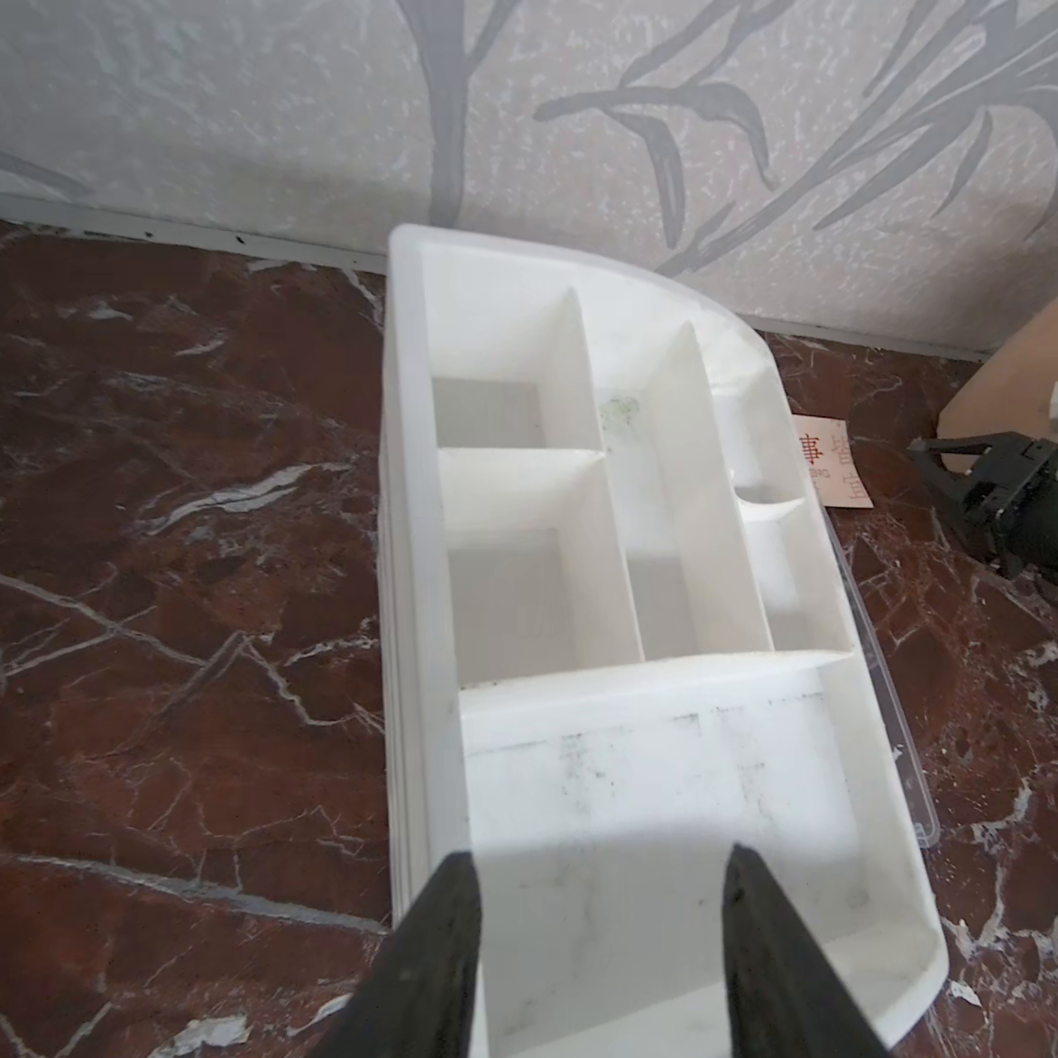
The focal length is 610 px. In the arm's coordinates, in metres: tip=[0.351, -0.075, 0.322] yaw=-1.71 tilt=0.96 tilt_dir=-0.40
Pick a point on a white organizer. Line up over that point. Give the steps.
White organizer: at (583, 564)
Where the gripper would land: (422, 859)
Offset right in the picture ≈ 0.021 m
Offset up in the picture ≈ 0.086 m
Picture right, in the arm's axes = (cos(yaw), sin(yaw)) = (cos(-1.71), sin(-1.71)) = (-0.139, -0.990)
Picture up, in the arm's axes = (-sin(yaw), cos(yaw)) = (0.990, -0.139)
Move = offset right * picture right + offset up * picture up = 0.021 * (-0.139, -0.990) + 0.086 * (0.990, -0.139) = (0.082, -0.033) m
Target = tip + move = (0.351, -0.075) + (0.082, -0.033) = (0.433, -0.108) m
Length of the move = sqrt(0.082^2 + (-0.033)^2) = 0.088 m
Already lined up (within 0.02 m)? 0.088 >= 0.02, so no
